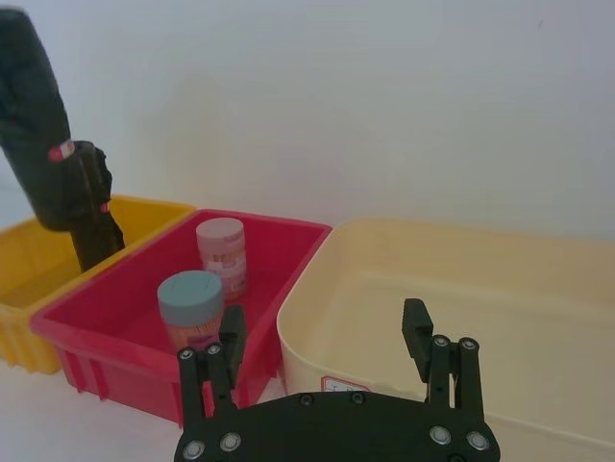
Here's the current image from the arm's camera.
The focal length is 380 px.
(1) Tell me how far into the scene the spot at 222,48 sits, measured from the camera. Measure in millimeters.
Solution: 474mm
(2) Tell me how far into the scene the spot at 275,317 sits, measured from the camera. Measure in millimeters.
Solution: 286mm
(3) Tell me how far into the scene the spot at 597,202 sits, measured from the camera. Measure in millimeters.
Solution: 410mm
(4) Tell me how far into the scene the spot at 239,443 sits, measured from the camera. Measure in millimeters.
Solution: 100mm
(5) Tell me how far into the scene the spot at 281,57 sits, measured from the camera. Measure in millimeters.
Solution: 454mm
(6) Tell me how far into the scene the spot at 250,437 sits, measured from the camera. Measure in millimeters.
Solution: 102mm
